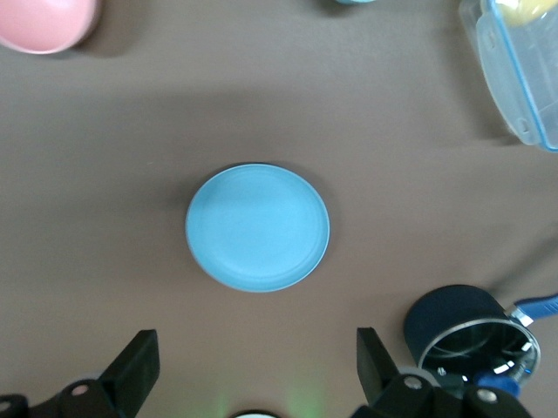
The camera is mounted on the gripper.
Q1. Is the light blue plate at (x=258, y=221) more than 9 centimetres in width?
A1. yes

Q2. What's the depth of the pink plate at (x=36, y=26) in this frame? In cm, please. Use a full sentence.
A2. The pink plate at (x=36, y=26) has a depth from the camera of 37.8 centimetres.

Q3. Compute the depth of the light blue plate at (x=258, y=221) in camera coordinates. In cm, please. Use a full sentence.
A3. The distance from the camera to the light blue plate at (x=258, y=221) is 48.7 centimetres.

